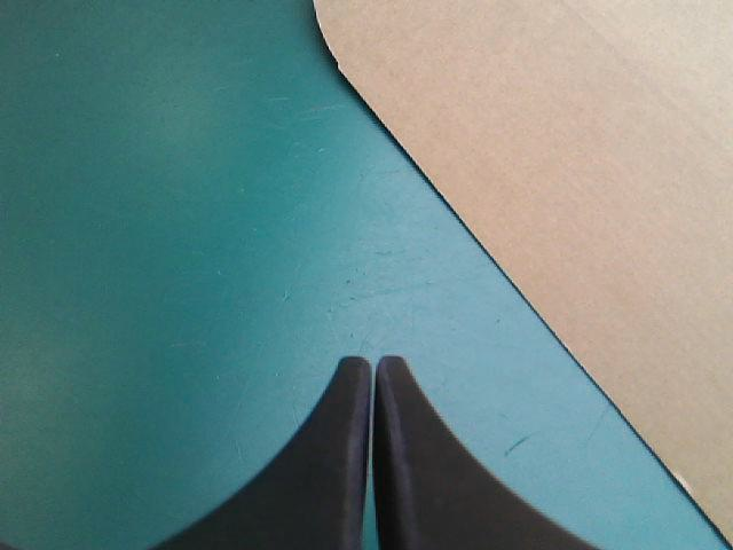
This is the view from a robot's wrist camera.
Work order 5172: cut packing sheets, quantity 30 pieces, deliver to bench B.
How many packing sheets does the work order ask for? The work order asks for 30 pieces.
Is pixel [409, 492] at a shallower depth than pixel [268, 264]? Yes
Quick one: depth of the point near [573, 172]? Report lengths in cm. 26.2 cm
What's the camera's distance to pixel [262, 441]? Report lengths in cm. 22.4 cm
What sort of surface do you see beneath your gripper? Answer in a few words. A scuffed teal surface
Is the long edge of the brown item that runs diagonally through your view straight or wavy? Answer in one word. Straight
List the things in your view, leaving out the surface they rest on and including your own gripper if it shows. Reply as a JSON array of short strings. ["flat brown cardboard-like sheet", "dark gripper fingers"]
